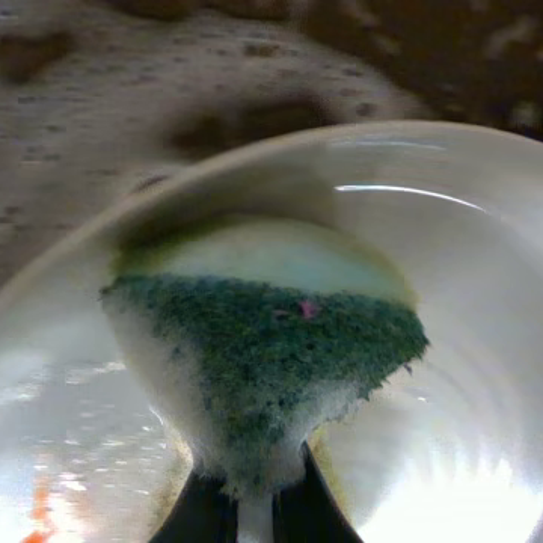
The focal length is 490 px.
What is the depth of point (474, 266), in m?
0.113
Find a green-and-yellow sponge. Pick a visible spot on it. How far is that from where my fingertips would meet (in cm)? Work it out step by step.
Where the fingertips would meet: pixel (255, 445), depth ≈ 9.5 cm
Green-and-yellow sponge: pixel (267, 355), depth ≈ 7.8 cm
Ahead = object depth − fingertip depth = 7.8 − 9.5 = -1.7 cm
Right of the fingertips ≈ 0.2 cm
Down from the fingertips ≈ -2.1 cm
Distance = √(ahead² + right² + down²) = √((-1.7)² + 0.2² + (-2.1)²) = 2.7 cm
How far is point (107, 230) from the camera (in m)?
0.090
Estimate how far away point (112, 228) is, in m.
0.090
